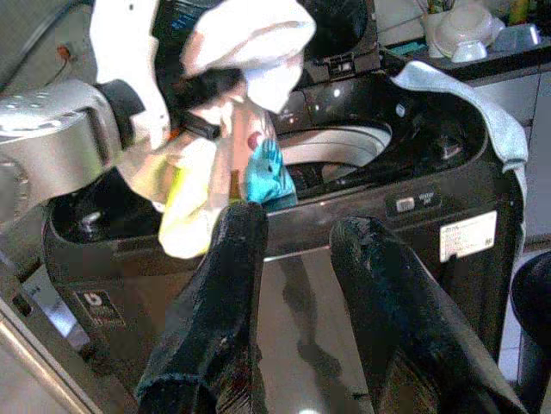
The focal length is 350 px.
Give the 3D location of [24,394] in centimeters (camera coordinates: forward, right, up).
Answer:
(46.9, -33.2, -25.6)

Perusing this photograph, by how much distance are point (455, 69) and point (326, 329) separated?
78.5cm

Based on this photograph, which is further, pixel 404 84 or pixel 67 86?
pixel 404 84

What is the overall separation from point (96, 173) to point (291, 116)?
529mm

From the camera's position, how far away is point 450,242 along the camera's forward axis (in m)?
0.37

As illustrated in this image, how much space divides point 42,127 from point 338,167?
658mm

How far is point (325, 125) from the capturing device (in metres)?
0.72

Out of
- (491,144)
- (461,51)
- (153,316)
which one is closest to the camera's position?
(491,144)

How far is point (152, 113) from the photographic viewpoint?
256 mm

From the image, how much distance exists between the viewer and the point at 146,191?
33.7 centimetres

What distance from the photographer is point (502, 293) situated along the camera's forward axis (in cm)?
41.7

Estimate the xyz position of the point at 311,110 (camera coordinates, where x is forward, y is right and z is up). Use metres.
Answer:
(0.697, 0.076, 0.184)

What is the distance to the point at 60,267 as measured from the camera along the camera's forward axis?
415 mm

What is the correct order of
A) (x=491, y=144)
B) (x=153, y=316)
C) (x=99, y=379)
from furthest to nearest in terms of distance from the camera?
(x=99, y=379) > (x=153, y=316) > (x=491, y=144)

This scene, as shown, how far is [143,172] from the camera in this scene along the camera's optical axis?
1.041ft

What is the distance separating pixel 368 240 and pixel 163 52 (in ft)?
0.81

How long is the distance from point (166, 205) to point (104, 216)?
190mm

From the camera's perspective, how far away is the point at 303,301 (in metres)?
0.40

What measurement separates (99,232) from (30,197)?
0.23 meters

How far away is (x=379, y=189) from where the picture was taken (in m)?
0.34

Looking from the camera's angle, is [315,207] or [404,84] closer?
[315,207]

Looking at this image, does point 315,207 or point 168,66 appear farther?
point 315,207

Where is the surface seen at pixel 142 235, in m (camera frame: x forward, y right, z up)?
(0.383, -0.144, -0.035)
